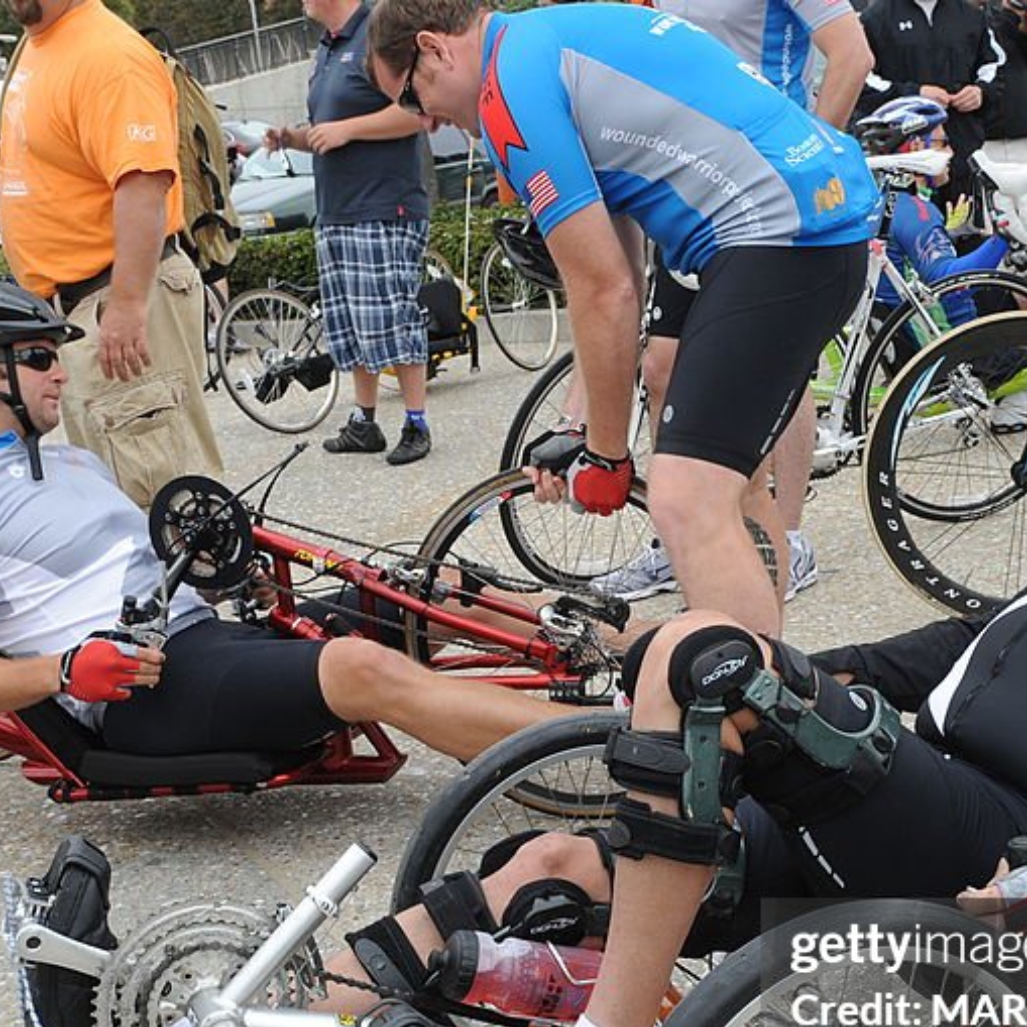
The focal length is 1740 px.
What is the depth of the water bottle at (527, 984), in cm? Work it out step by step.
Edge pixels: (435, 964), (593, 987)
Real size: about 22.3 cm
Size in the image = sqrt((593 - 435)^2 + (987 - 964)^2) = 160 px
Depth = focal length * real size / size in the image = 1740 * 22.3 / 160 = 242.5 cm
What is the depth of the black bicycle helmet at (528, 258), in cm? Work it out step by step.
Edge pixels: (508, 218), (546, 289)
Real size: about 24.3 cm
Size in the image = sqrt((546 - 508)^2 + (289 - 218)^2) = 81 px
Depth = focal length * real size / size in the image = 1740 * 24.3 / 81 = 522.0 cm
